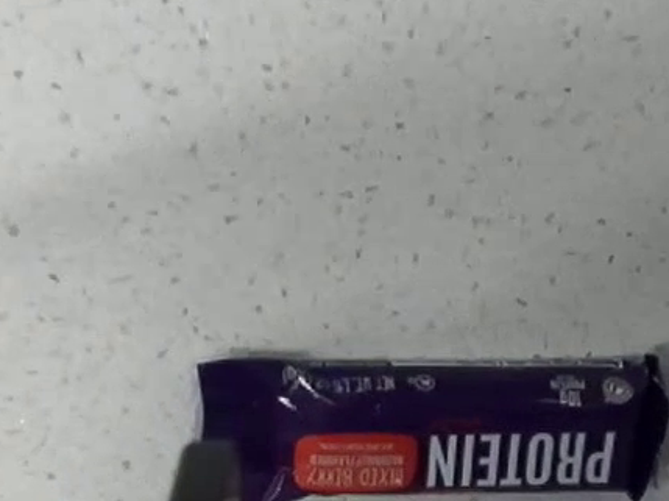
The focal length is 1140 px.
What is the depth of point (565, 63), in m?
0.312
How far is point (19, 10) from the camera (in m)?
0.288
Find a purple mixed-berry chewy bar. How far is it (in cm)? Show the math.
Position in the image: (343, 428)
Edges: (203, 434), (665, 431)
Size in pixels = sqrt((665 - 203)^2 + (434 - 431)^2) = 462 px
Real size: about 13.5 cm
Depth = focal length * real size / size in pixels = 1140 * 13.5 / 462 = 33.3 cm
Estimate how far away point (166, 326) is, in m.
0.323
